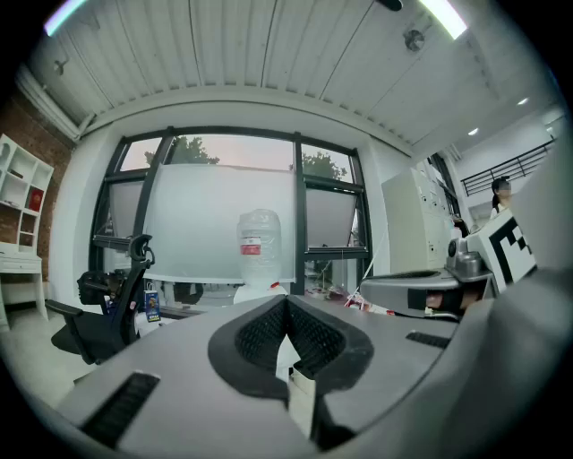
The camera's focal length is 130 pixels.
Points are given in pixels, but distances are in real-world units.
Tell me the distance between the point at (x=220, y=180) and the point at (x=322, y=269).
~4.9 feet
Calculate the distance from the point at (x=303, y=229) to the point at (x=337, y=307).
~4.1 feet
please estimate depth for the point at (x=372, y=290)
~0.4 feet
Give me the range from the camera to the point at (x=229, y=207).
~4.2 feet
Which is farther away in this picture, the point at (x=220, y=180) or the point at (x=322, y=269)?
the point at (x=322, y=269)
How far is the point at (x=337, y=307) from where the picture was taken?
~0.3 feet
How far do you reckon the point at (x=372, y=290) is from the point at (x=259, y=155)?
~5.5 feet
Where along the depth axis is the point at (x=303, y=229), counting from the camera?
~4.3 feet
